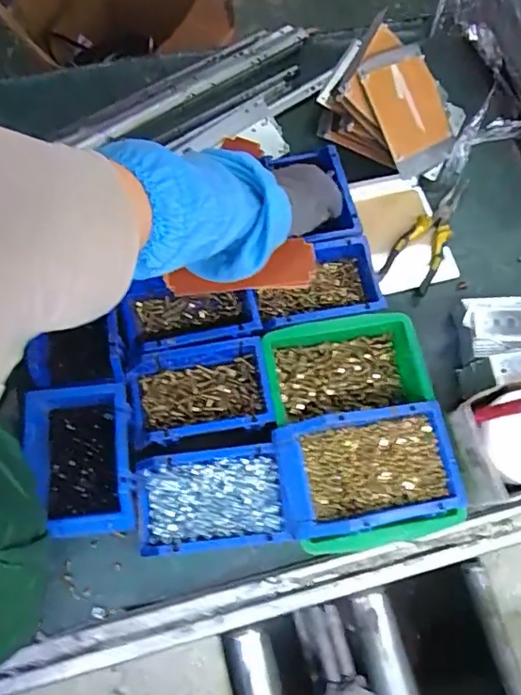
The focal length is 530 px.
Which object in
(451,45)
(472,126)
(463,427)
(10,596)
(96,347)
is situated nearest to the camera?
(10,596)

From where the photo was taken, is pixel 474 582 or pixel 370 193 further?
pixel 370 193

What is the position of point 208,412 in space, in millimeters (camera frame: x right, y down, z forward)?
(-61, 75, 621)

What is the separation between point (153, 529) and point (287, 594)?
0.571ft

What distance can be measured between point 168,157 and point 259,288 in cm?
25.7

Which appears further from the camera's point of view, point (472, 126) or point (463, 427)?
point (472, 126)

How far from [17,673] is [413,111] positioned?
82.8cm

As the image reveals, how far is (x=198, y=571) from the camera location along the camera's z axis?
0.59 metres

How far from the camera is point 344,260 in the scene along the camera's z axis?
67.5 cm

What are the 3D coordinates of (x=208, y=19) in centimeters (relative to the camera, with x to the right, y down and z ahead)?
(-13.2, -83.0, 133.2)

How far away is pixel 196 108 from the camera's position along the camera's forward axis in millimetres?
767

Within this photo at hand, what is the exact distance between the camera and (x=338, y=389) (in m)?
0.65

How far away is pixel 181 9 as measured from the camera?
139.0 cm

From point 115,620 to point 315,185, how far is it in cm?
52.1

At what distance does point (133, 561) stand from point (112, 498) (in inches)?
2.83

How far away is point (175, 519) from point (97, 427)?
0.466 feet

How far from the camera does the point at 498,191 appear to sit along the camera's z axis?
0.77 metres

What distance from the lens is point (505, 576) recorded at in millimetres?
629

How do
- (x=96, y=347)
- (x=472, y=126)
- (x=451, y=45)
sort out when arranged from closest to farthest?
(x=96, y=347)
(x=472, y=126)
(x=451, y=45)

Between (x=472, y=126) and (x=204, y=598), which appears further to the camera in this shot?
(x=472, y=126)

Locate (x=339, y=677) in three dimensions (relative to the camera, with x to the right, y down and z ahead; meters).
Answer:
(0.119, 0.496, 0.814)

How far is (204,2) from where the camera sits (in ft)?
4.27

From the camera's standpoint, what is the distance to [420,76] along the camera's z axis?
2.433 feet
